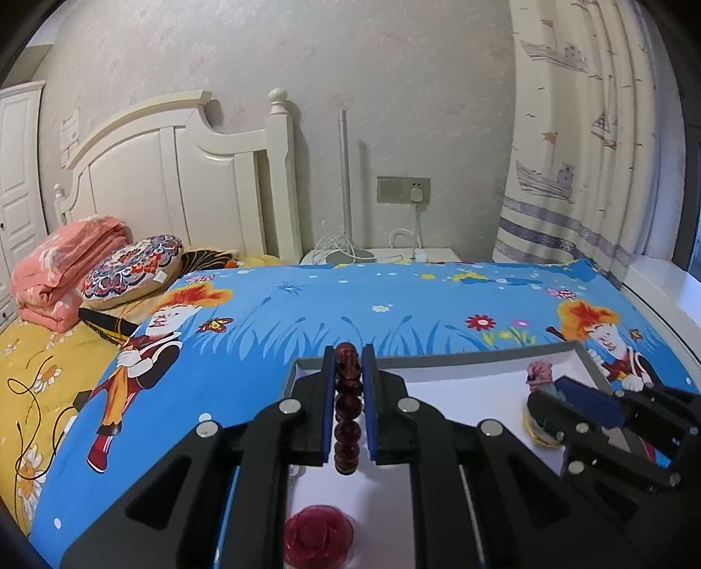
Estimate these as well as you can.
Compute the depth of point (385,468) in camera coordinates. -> Approximately 0.160 m
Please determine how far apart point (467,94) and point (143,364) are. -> Approximately 1.041 m
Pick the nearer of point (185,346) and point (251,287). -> Point (185,346)
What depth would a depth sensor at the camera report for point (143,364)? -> Approximately 0.243 m
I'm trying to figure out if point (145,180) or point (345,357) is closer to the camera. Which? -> Point (345,357)
